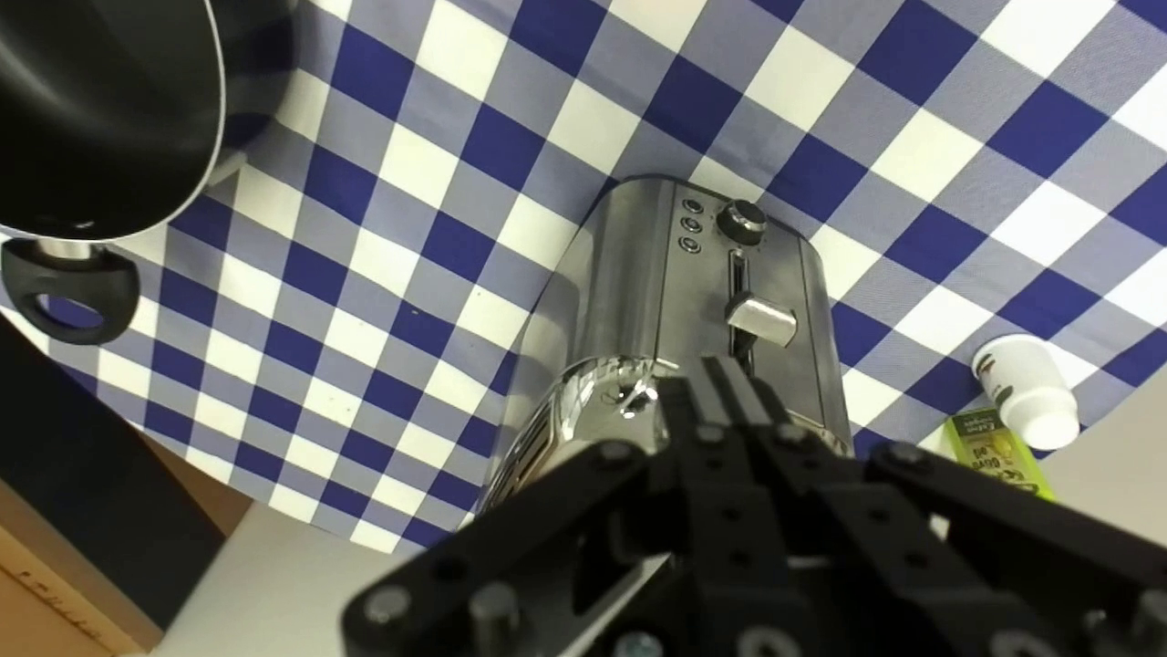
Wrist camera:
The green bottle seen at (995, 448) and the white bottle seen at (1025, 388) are 6.1 centimetres apart.
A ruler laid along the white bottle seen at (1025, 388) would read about 7.7 centimetres.
